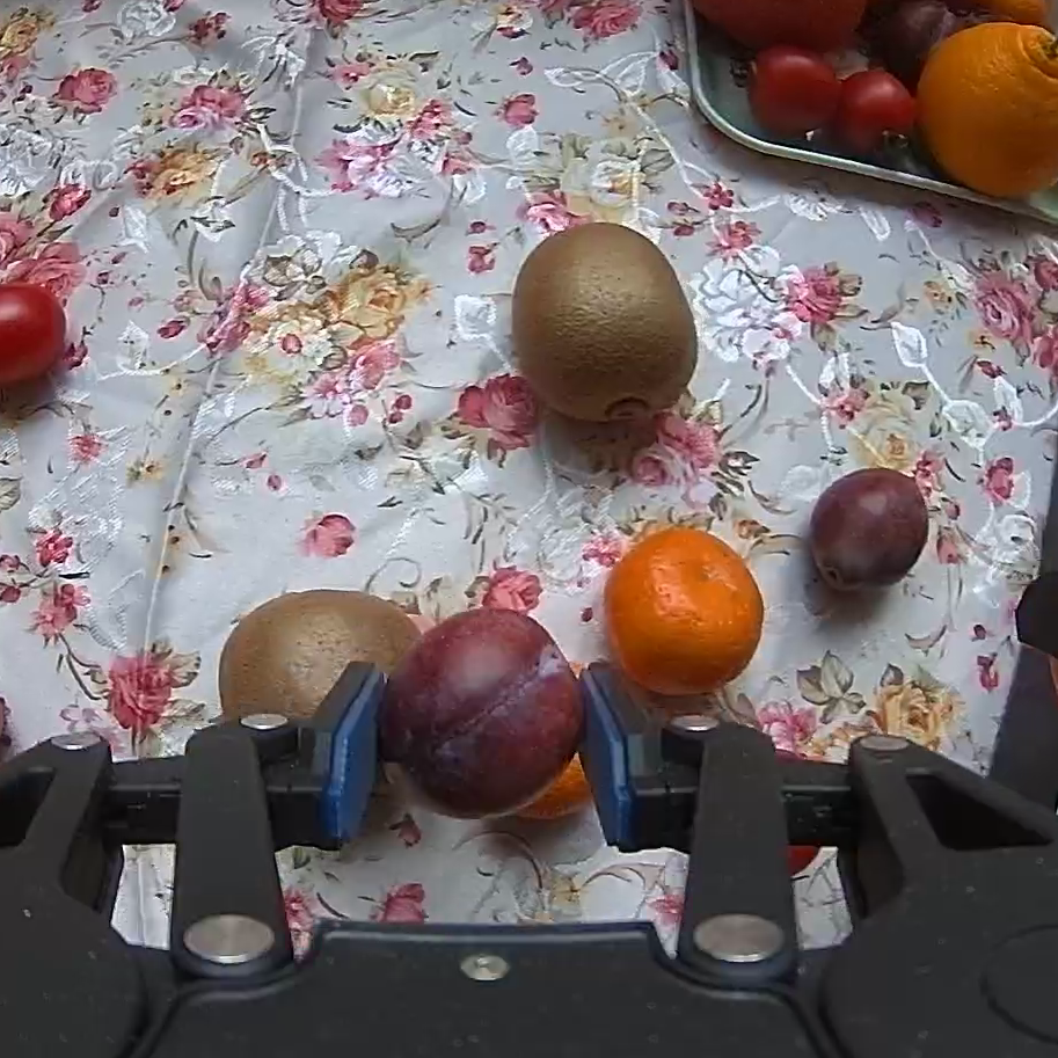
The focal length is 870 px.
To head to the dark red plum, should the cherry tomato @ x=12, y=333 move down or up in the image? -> Down.
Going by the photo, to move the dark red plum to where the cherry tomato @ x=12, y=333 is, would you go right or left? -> Left.
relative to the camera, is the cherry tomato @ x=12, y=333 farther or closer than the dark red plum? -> Farther.
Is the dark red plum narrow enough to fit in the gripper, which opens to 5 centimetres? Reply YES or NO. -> YES.
